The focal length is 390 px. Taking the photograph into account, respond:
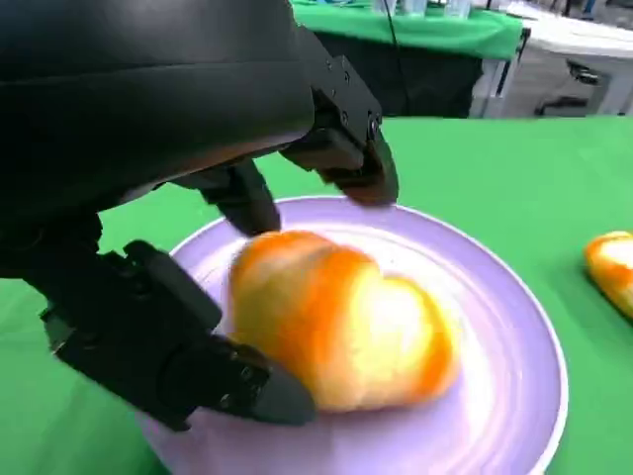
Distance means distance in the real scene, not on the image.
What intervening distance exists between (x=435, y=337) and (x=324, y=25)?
676mm

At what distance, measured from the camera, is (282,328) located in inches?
5.28

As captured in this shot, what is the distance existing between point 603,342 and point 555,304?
31 millimetres

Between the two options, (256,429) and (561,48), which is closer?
(256,429)

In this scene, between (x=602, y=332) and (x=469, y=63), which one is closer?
(x=602, y=332)

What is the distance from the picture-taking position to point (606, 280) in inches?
9.06

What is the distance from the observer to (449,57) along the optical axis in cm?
72.8

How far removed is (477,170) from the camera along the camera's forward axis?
0.381 metres

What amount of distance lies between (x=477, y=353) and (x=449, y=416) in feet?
0.132

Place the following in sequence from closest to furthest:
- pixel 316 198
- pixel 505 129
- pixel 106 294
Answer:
pixel 106 294, pixel 316 198, pixel 505 129

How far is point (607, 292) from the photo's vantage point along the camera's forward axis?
232 mm

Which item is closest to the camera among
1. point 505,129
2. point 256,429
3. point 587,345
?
point 256,429

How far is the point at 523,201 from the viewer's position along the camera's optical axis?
335 millimetres

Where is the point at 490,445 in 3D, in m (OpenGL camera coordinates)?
(0.067, -0.083, -0.154)

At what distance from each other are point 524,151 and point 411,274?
28.5 centimetres

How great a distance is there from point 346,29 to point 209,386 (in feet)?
2.383

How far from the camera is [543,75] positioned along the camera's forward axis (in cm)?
258.1

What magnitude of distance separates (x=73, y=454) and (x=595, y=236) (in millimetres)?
350

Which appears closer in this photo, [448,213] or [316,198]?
[316,198]

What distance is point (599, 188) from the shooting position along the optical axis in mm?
367

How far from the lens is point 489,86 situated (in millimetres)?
761

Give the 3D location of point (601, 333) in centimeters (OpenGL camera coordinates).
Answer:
(15.5, -5.3, -21.3)

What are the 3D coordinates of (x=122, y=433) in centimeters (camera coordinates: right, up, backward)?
(-7.9, -7.8, -15.3)
